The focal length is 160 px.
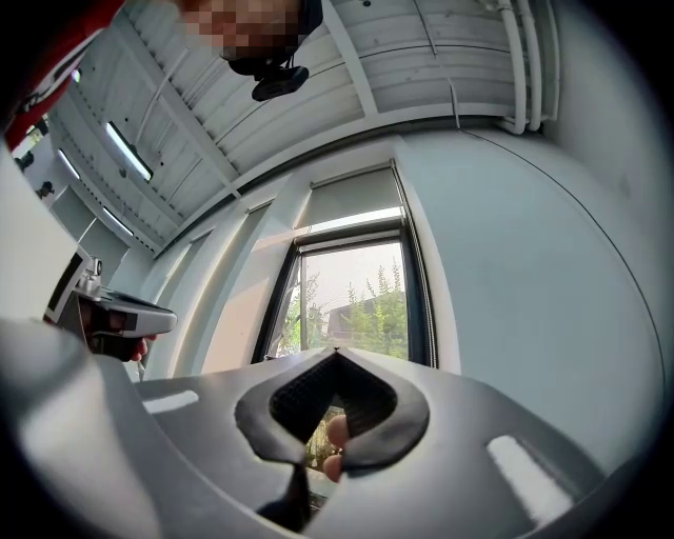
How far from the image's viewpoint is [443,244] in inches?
14.71

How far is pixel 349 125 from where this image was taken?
1021 mm

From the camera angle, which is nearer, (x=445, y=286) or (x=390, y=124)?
(x=445, y=286)

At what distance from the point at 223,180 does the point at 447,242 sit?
2.24m

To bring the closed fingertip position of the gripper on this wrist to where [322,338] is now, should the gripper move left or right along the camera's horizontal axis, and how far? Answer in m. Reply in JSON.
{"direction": "left", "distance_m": 0.077}

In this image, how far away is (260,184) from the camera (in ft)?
5.16

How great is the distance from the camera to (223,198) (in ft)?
6.09

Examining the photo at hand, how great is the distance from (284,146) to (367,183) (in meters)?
1.01

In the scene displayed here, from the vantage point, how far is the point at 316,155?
4.556 feet

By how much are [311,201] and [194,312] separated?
4.499 feet

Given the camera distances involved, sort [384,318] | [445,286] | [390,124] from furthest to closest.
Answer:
1. [390,124]
2. [384,318]
3. [445,286]

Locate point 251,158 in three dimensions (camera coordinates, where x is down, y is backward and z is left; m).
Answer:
(-1.275, -1.484, 0.973)

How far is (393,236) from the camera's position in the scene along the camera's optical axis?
2.832ft

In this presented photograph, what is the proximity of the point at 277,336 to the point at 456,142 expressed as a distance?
1606mm

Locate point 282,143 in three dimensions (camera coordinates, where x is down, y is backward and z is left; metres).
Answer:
(-1.285, -1.335, 0.544)

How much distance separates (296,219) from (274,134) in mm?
1047

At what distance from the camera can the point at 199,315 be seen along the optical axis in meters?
1.01

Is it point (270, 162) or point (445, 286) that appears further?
point (270, 162)

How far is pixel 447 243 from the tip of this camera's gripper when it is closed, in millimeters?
420

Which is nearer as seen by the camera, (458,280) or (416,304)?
(458,280)

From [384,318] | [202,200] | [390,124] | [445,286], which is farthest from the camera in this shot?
[202,200]

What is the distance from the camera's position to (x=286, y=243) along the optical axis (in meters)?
1.01

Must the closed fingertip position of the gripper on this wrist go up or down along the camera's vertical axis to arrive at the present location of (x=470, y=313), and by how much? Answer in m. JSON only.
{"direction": "down", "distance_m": 0.036}

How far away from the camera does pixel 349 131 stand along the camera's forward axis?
105.6 centimetres

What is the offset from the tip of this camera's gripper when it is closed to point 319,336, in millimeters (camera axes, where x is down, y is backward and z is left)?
(369, -855, 98)

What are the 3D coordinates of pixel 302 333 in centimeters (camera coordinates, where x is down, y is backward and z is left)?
(41.7, -99.3, 21.9)

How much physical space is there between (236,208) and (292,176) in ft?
2.78
